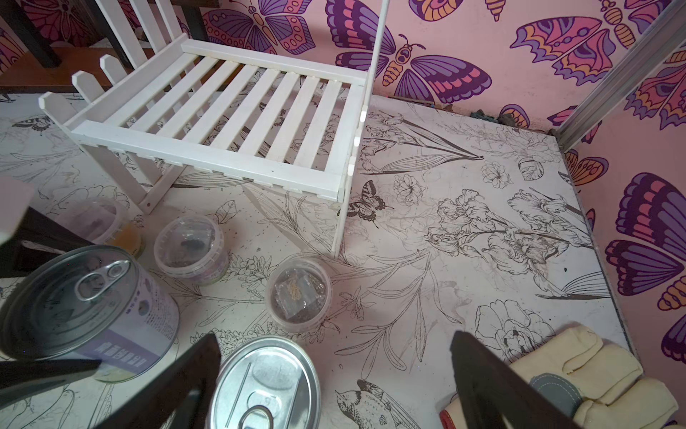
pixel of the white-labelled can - <89, 300>
